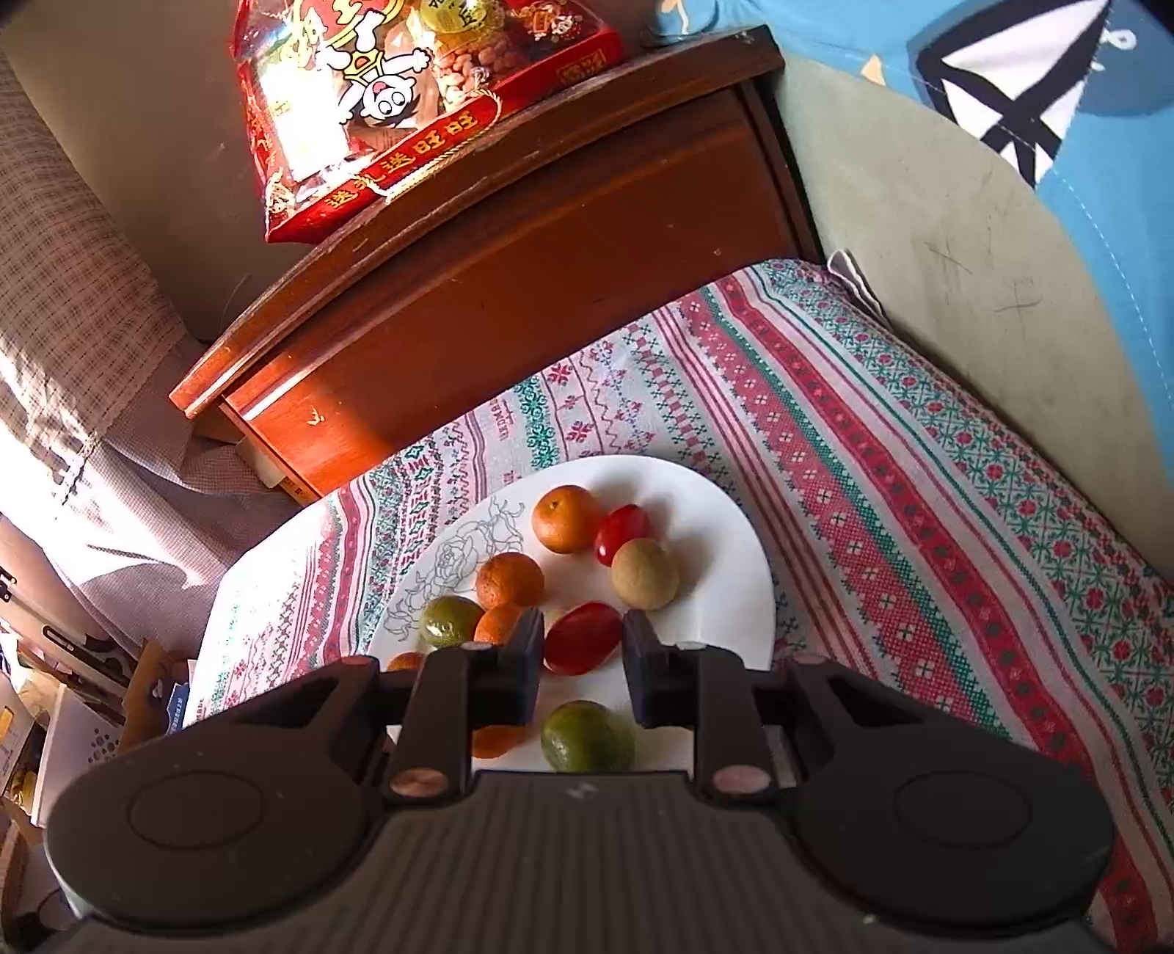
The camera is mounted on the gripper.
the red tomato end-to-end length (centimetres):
3.5
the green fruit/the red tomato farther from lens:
red tomato
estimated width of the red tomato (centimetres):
2.4
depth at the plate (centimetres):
21.5
